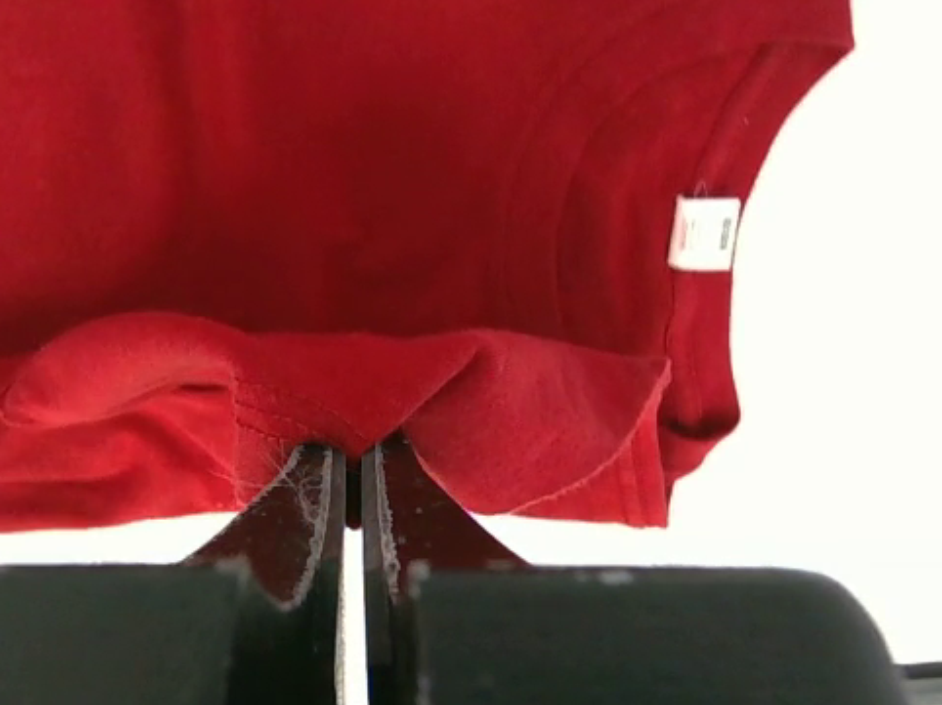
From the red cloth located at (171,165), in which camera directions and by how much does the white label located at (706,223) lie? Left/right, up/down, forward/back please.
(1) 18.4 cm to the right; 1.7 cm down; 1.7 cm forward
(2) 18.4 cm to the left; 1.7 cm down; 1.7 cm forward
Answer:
(1)
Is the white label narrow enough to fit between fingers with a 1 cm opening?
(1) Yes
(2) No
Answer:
(2)
